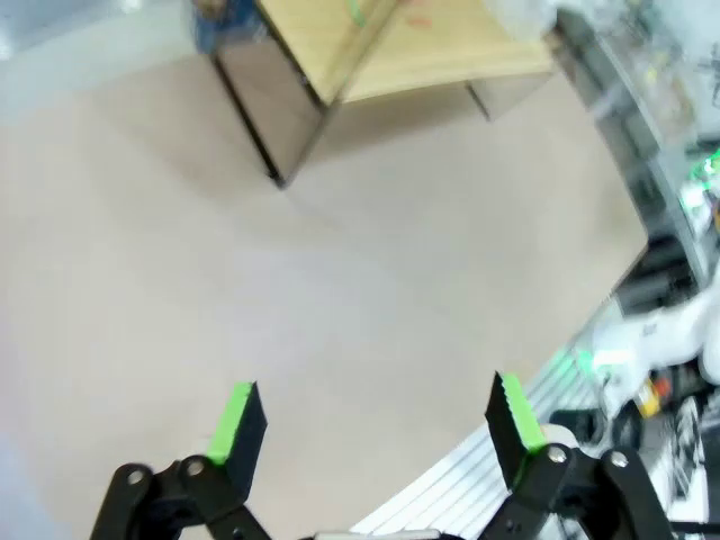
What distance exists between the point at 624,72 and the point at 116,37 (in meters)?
2.272

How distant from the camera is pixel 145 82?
1.280ft

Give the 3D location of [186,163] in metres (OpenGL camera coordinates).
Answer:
(-0.199, 0.138, -0.401)

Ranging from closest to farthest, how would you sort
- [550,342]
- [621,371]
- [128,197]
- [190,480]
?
[190,480] → [128,197] → [550,342] → [621,371]

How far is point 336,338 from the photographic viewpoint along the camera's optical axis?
444 millimetres

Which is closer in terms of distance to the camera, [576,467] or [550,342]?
[576,467]

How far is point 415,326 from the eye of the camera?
49.4cm

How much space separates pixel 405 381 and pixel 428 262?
0.516 ft

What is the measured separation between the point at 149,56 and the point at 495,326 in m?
0.601

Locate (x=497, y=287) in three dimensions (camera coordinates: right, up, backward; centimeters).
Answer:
(19.2, 0.3, -57.7)

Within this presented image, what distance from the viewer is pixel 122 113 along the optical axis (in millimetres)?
373

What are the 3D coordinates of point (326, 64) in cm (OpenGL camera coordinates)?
(-3.5, 19.1, -30.8)

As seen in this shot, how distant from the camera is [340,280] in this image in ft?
1.511

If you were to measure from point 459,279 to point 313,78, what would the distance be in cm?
33.7

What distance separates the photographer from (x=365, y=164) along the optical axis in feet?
1.667

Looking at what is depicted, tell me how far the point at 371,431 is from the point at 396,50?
1.339ft

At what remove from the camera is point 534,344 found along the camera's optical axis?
59.2 cm

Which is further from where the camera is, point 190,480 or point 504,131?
point 504,131

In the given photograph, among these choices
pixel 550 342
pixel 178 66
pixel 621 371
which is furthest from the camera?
pixel 621 371

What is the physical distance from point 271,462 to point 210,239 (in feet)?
0.786

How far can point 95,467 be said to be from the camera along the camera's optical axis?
0.977ft

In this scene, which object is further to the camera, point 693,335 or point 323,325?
point 693,335

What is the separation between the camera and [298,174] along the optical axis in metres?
0.461
